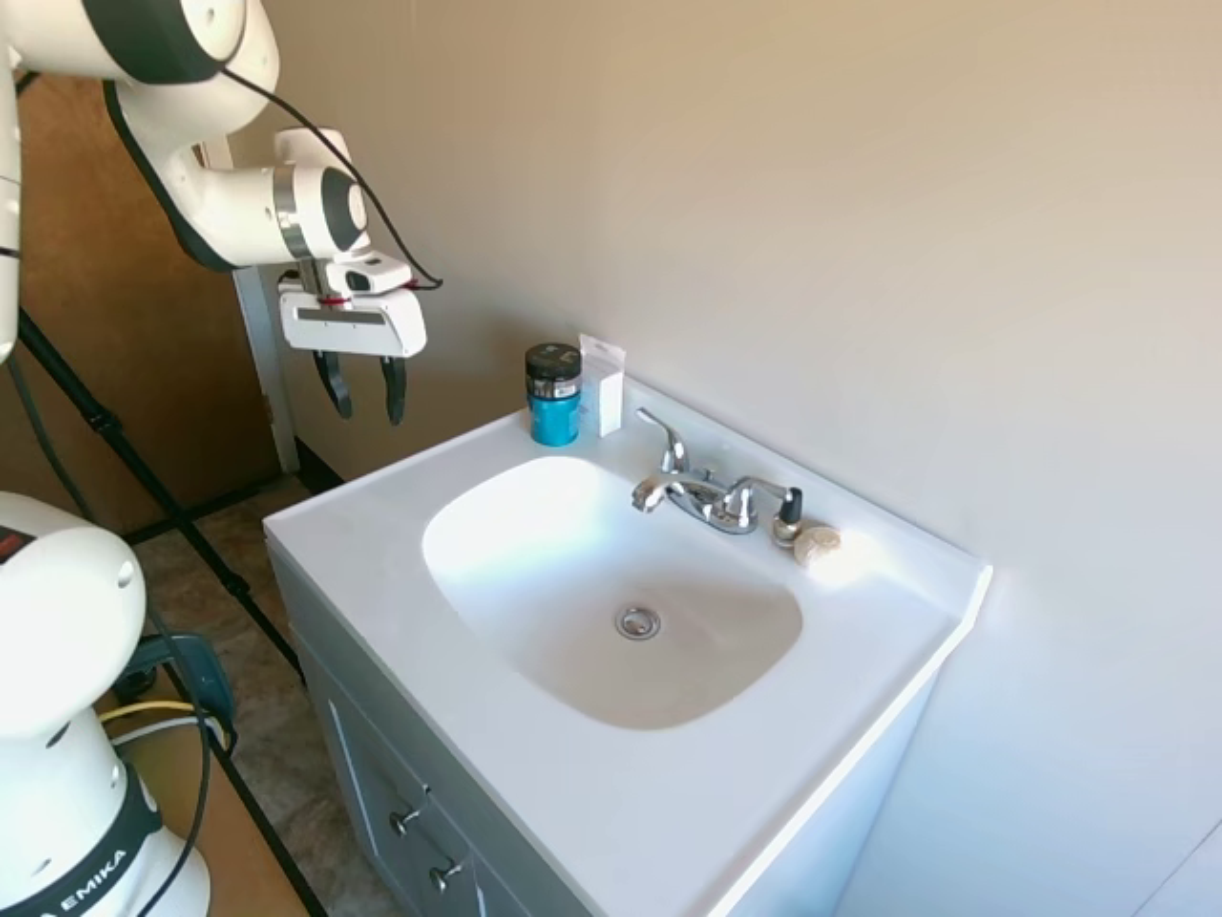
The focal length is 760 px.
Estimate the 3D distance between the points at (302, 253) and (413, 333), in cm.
15.5
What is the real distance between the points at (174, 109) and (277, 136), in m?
0.265
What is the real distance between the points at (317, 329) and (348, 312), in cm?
6.0
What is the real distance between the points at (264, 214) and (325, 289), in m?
0.134
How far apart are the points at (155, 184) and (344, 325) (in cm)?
27.2
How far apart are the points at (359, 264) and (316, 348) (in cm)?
14.6
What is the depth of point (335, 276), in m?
0.862
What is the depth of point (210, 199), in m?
0.737
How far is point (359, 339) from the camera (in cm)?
91.3
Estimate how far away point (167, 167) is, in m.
0.646
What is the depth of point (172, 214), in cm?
71.4
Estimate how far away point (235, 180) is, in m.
0.750
